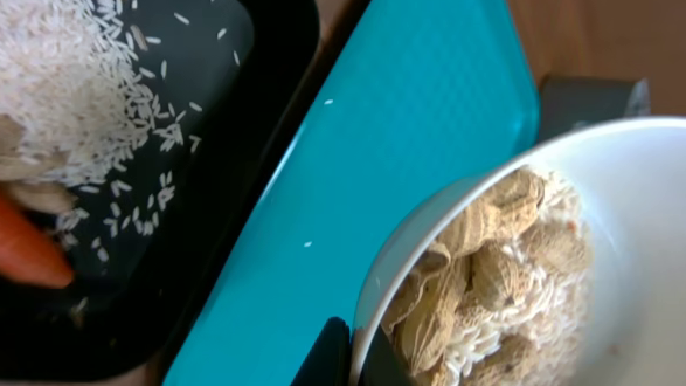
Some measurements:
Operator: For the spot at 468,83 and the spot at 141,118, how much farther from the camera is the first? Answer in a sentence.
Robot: It's 7.1 in deeper.
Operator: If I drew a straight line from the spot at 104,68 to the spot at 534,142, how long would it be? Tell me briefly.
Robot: About 17.6 in apart.
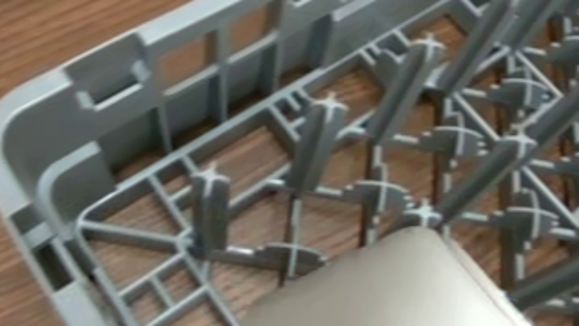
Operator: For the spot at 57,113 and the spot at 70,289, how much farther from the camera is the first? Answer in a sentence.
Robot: It's 1.3 in deeper.
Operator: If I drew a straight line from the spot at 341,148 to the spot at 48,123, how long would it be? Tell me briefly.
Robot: About 6.0 in apart.
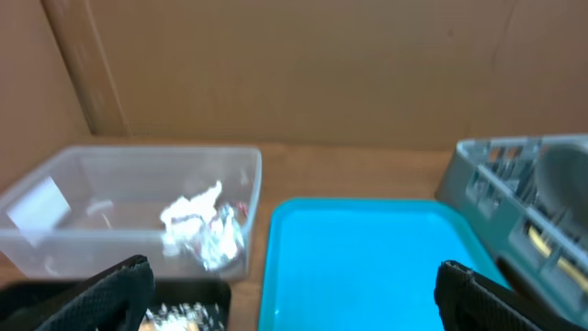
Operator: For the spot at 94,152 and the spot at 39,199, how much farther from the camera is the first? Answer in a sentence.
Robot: It's 2.5 in deeper.
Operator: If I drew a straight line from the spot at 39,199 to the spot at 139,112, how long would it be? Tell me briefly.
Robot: About 13.5 in apart.
